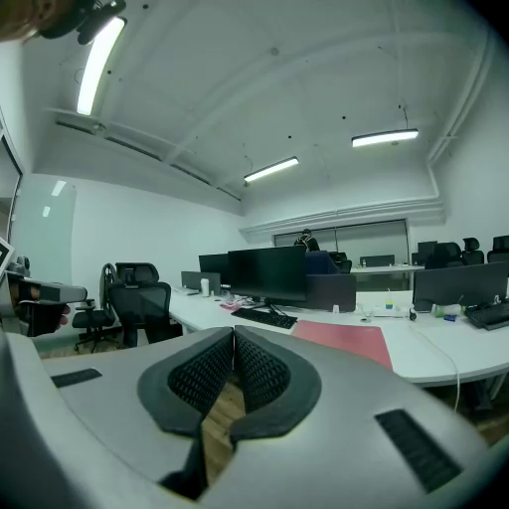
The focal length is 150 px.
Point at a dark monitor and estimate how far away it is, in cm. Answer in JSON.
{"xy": [273, 272], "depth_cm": 99.3}
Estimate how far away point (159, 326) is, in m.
1.040
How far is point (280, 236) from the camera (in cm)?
442.1
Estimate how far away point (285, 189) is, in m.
3.963
